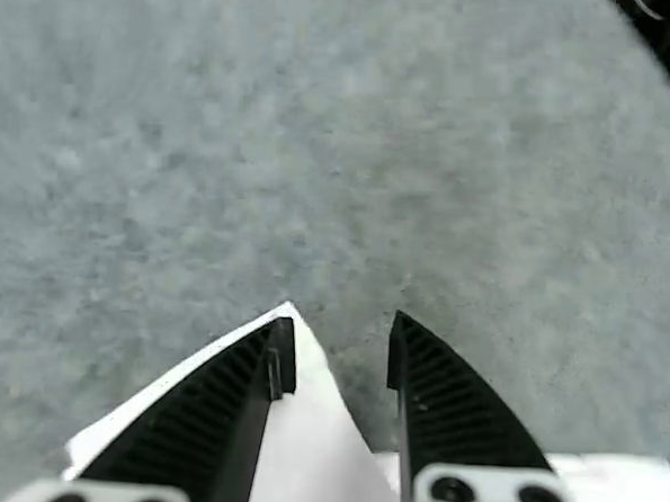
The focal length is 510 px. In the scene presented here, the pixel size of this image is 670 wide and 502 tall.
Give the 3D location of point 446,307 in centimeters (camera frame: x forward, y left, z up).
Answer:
(15.8, -3.4, -1.7)

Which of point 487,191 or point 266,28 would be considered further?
point 487,191

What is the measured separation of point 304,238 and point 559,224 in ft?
0.298

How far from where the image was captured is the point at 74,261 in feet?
0.387

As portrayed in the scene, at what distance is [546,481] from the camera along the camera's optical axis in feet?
0.254

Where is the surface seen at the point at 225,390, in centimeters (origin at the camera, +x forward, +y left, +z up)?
(10.1, 2.2, -2.7)

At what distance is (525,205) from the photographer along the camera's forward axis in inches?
6.75

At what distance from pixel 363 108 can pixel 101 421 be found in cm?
10.8

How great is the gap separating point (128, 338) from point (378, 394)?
0.070 m

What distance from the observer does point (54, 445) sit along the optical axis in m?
0.114

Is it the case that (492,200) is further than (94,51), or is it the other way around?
(492,200)

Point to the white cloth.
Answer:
(318, 447)

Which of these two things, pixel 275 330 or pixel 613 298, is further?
pixel 613 298

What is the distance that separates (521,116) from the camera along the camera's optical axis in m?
0.173

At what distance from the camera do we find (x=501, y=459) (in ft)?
0.274

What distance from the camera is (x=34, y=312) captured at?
114mm

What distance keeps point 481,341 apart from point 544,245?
0.131 ft

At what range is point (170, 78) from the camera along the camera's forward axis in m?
0.130
